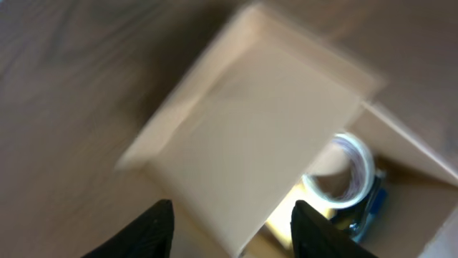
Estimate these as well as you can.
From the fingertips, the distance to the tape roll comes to 9.9 inches.
